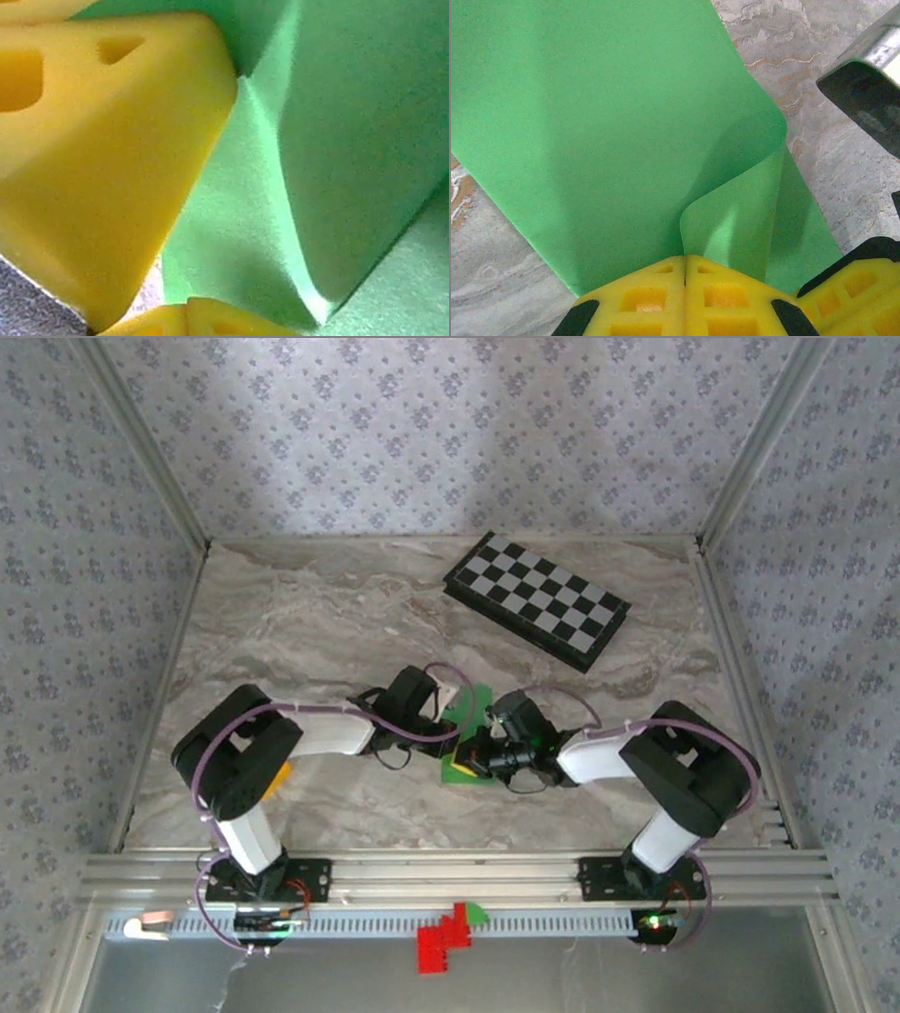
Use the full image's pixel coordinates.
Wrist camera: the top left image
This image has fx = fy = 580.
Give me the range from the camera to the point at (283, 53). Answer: around 72 mm
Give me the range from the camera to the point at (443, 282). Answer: around 69 mm
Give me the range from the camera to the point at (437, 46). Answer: around 57 mm
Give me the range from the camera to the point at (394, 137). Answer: around 65 mm
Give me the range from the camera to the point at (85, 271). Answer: around 66 mm
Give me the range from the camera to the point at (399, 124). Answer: around 64 mm
